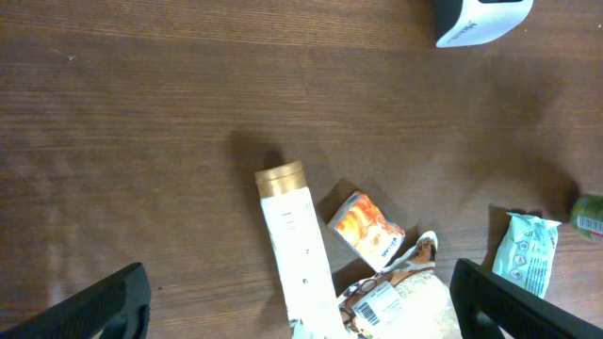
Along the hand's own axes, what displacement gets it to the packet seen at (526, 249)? 28 centimeters right; 18 centimeters down; 22 centimeters forward.
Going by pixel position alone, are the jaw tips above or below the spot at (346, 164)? Below.
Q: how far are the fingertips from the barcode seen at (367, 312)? 26 centimeters.
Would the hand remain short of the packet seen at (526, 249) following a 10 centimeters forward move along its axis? Yes.
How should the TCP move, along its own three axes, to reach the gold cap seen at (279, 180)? 2 centimeters left; 6 centimeters down; 18 centimeters forward.
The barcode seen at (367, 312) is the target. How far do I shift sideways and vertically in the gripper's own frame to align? 7 centimeters right; 20 centimeters down.
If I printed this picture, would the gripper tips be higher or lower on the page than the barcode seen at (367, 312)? Higher.
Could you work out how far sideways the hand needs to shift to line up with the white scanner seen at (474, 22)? 18 centimeters right.
